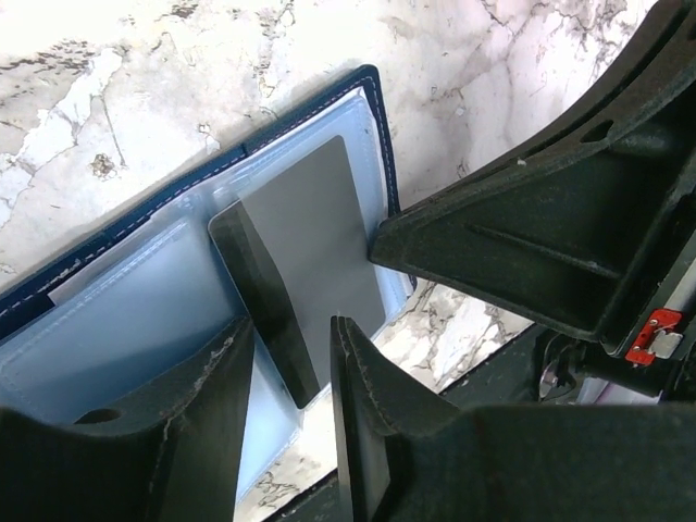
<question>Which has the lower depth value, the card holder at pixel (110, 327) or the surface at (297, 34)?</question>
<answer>card holder at pixel (110, 327)</answer>
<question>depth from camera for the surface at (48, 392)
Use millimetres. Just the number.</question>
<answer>108</answer>
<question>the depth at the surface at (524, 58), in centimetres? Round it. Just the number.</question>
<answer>24</answer>
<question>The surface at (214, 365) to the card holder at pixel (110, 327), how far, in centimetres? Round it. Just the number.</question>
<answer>4</answer>
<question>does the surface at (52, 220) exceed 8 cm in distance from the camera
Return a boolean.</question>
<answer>true</answer>
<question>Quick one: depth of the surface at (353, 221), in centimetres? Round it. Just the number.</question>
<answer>17</answer>
